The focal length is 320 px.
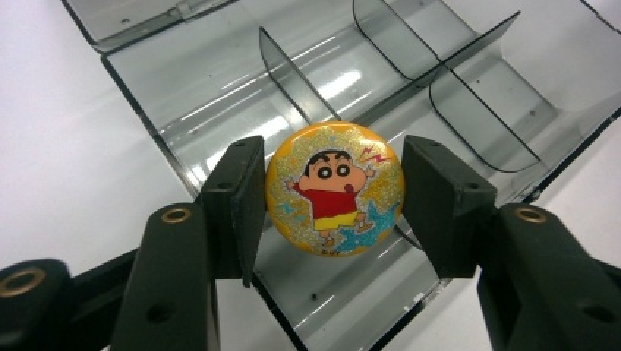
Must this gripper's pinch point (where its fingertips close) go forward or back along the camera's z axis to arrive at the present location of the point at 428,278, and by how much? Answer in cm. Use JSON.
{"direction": "forward", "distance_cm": 2.4}

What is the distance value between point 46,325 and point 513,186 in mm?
176

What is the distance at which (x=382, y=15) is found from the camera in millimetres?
158

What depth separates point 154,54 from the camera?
0.156 m

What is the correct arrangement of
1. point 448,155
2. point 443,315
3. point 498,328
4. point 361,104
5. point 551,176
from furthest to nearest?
point 361,104 > point 443,315 > point 551,176 > point 448,155 > point 498,328

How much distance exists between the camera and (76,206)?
0.129 metres

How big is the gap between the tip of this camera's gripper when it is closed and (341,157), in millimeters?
24

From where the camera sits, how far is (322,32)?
171 millimetres

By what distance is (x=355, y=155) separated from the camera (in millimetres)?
88

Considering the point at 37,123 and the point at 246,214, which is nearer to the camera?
the point at 246,214

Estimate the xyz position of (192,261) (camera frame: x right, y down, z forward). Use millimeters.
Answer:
(-21, 15, 57)

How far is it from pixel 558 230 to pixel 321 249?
57 millimetres

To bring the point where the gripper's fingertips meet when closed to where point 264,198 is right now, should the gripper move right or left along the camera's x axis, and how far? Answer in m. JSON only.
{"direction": "left", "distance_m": 0.024}

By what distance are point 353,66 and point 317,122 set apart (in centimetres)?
4.3

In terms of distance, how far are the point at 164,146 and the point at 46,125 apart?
0.174 ft

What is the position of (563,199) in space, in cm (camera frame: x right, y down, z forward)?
(12.6, 1.2, 15.7)

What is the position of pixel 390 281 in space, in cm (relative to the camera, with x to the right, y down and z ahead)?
(3.3, 4.4, 13.3)

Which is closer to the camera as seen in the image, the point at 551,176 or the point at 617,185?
the point at 551,176

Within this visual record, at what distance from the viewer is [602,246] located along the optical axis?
0.151m

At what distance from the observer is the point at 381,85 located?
6.47 inches

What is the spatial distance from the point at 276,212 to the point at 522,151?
0.141m

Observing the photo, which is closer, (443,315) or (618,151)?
(443,315)

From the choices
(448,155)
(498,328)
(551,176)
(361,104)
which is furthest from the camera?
(361,104)

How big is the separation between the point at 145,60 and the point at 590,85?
0.810ft

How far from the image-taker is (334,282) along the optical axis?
0.129m

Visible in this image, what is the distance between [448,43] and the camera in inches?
7.11

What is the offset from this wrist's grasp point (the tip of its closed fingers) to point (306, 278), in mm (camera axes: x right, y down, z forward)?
(-11, 40, 16)
